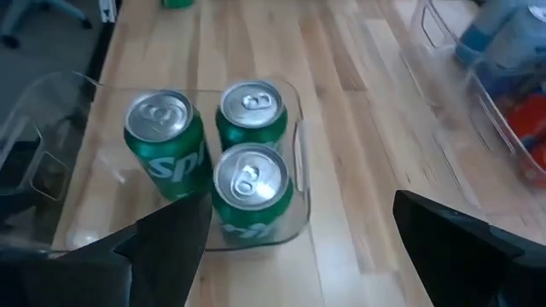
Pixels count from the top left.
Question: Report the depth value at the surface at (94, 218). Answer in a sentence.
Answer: Looking through the camera, the surface at (94, 218) is about 302 mm away.

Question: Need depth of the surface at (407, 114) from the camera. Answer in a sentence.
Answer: Judging by eye, the surface at (407, 114) is 415 mm from the camera.

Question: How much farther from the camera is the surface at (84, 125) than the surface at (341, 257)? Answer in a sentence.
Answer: Depth-wise, the surface at (84, 125) exceeds the surface at (341, 257) by 64 mm.

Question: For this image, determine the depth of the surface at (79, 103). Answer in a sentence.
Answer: The surface at (79, 103) has a depth from the camera of 382 mm.

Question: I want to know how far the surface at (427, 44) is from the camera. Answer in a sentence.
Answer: The z-distance from the camera to the surface at (427, 44) is 509 mm.

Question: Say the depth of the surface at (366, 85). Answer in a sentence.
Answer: The estimated depth of the surface at (366, 85) from the camera is 440 mm.

